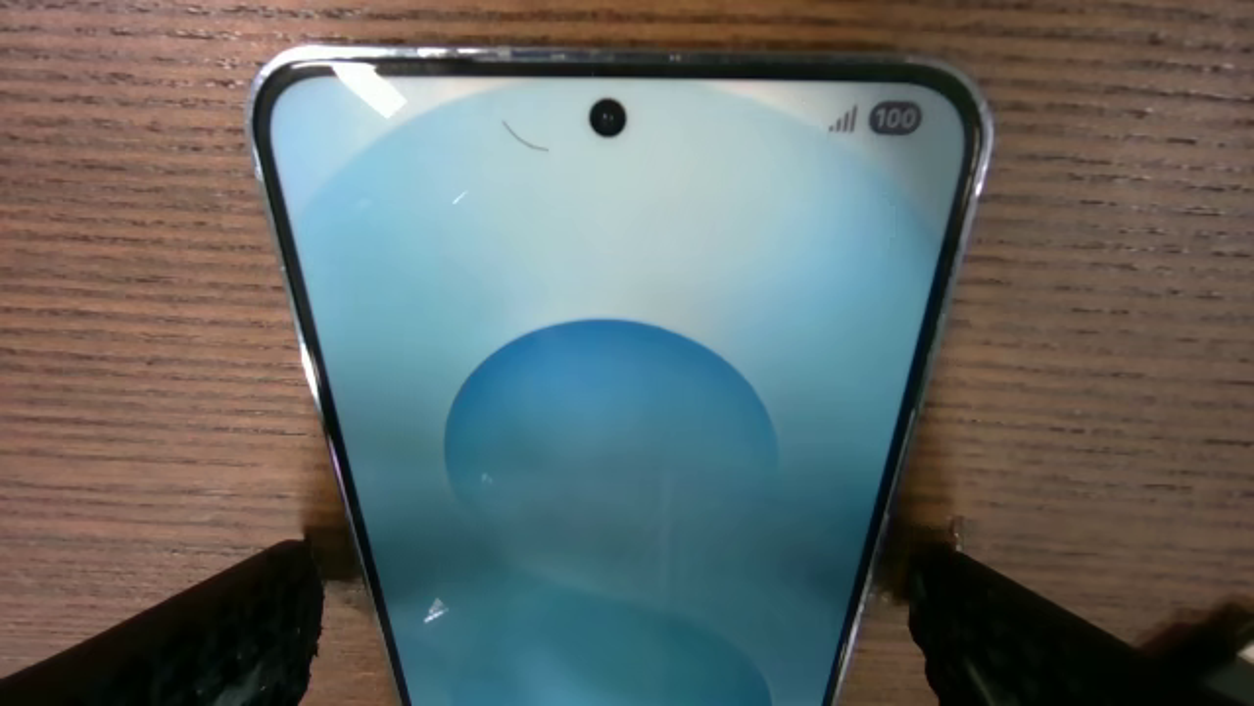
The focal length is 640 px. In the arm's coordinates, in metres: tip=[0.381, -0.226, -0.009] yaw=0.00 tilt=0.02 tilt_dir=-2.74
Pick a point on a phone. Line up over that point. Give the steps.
Phone: at (620, 244)
Where the gripper would land: (621, 579)
Gap right in the image ≈ 0.000 m
Gap up in the image ≈ 0.053 m
Image right, in the arm's axes = (cos(yaw), sin(yaw)) = (cos(0.00), sin(0.00)) = (1.000, 0.000)
Image up, in the arm's axes = (-sin(yaw), cos(yaw)) = (0.000, 1.000)
Move = gap right × image right + gap up × image up = 0.000 × (1.000, 0.000) + 0.053 × (0.000, 1.000) = (0.000, 0.053) m
Target = tip + move = (0.381, -0.226) + (0.000, 0.053) = (0.381, -0.173) m
Distance to move = √(0.000² + 0.053²) = 0.053 m
Lined up before the move (within 0.02 m)? 0.053 ≥ 0.02, so no
